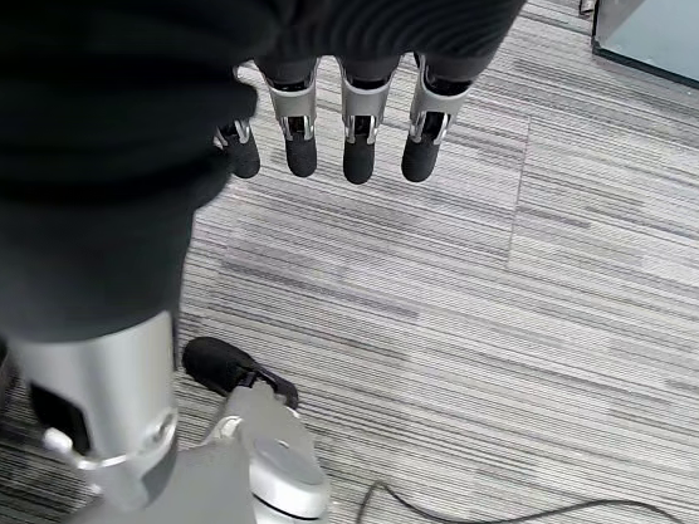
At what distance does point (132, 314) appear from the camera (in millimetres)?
63

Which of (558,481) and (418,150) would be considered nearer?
(418,150)

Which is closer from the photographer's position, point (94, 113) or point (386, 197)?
point (94, 113)

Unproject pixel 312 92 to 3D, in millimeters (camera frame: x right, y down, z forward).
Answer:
(-14, -65, 151)

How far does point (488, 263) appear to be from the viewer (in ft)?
2.215

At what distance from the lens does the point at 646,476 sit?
2.038 feet

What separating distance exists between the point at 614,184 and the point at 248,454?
0.753 m

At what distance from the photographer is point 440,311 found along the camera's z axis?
2.120ft

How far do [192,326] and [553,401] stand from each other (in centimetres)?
57.3

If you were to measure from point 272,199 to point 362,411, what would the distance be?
37.1 centimetres

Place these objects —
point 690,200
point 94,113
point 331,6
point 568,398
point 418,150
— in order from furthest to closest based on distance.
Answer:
point 690,200
point 568,398
point 418,150
point 331,6
point 94,113

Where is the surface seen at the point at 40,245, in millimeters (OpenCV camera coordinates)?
(-40, -2, 50)

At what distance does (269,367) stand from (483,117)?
0.578 m

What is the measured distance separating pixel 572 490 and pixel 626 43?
2.550ft

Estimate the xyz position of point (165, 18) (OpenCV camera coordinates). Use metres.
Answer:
(-0.023, -0.030, 0.048)

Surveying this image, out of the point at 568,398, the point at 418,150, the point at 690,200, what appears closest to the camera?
the point at 418,150

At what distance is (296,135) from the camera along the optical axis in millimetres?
167

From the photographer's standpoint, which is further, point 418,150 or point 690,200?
point 690,200

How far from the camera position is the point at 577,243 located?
70.1 cm

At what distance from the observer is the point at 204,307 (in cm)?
61.5

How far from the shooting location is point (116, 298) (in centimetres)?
5.9

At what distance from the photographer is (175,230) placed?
0.063m

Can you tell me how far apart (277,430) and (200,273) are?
12.57 inches
